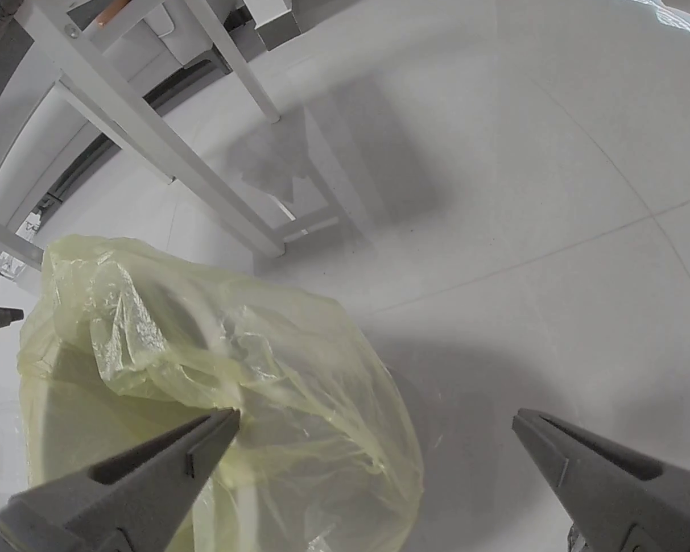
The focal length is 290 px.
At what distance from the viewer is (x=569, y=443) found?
59 millimetres

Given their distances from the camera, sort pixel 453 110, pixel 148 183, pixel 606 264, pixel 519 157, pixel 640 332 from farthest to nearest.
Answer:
pixel 148 183, pixel 453 110, pixel 519 157, pixel 606 264, pixel 640 332

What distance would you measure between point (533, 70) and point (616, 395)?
0.562 meters

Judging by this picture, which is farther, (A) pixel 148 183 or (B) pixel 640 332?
(A) pixel 148 183

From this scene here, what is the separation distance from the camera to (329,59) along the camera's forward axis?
68.5 cm

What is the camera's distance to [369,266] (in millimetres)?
381

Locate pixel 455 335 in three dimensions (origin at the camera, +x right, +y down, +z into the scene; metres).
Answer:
(0.120, 0.065, 0.306)

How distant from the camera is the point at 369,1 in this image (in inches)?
32.82

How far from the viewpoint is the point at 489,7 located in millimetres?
572

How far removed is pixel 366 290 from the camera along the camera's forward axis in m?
0.369

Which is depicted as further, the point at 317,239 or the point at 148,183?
the point at 148,183

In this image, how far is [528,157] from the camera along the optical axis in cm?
35.5

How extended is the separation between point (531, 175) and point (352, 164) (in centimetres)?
27.7

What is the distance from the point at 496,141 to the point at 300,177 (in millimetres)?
329

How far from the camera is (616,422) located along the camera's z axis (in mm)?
203

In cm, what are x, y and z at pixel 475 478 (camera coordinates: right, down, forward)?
(12.5, 20.1, 24.0)

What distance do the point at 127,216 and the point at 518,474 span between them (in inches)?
40.09

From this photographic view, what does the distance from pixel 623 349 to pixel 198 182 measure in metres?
0.492

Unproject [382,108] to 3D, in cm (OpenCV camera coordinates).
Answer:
(6.7, -31.6, 50.9)

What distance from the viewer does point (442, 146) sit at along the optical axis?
0.419 m

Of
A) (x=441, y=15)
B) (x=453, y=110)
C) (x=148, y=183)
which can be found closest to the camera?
(x=453, y=110)

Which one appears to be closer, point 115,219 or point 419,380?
point 419,380

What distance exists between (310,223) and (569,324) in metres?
0.372
